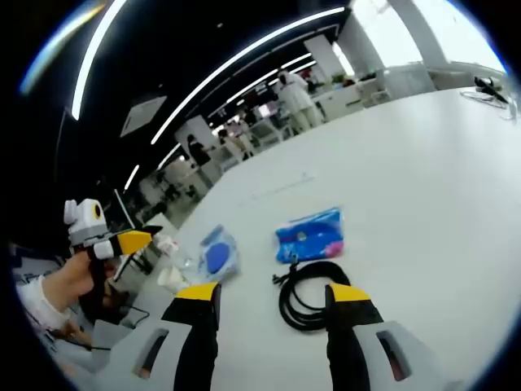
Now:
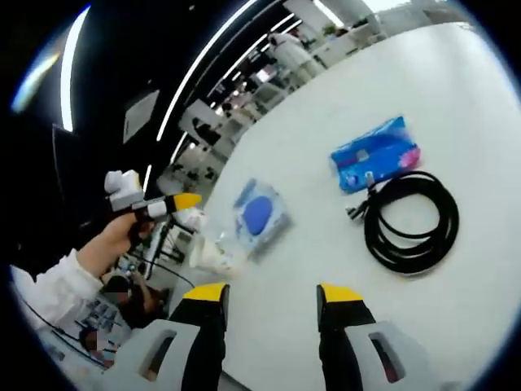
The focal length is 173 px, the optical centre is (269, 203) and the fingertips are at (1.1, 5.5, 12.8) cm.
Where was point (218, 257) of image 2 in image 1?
[181, 283]
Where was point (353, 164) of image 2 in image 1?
[292, 242]
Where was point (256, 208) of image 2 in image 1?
[217, 252]
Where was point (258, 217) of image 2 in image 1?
[217, 260]
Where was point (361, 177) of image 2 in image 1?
[294, 253]
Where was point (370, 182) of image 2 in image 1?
[294, 262]
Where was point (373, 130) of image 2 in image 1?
[317, 215]
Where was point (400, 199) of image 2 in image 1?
[314, 278]
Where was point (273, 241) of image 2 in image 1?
[222, 282]
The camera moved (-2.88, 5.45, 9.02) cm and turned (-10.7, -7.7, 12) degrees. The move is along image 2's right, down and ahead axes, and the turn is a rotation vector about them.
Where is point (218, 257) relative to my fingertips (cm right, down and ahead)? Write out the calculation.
Match in image 1: (181, 283)
Lens distortion: too large to triangulate
Depth by eye: about 29.9 cm
Right of the camera: about -9.5 cm
Down from the camera: about 10.0 cm
From the fingertips = (right, down, depth) - fingertips = (-9.5, 10.0, 29.9) - (1.1, 5.5, 12.8) = (-10.6, 4.5, 17.1) cm
Is that point where the fingertips would close? no
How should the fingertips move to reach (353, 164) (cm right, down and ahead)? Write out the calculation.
Match in image 1: (292, 242)
Lens distortion: too large to triangulate
Depth by eye: about 22.4 cm
Right of the camera: about 12.1 cm
Down from the camera: about -5.6 cm
From the fingertips = (right, down, depth) - fingertips = (12.1, -5.6, 22.4) - (1.1, 5.5, 12.8) = (11.0, -11.1, 9.6) cm
Is that point where the fingertips would close? no
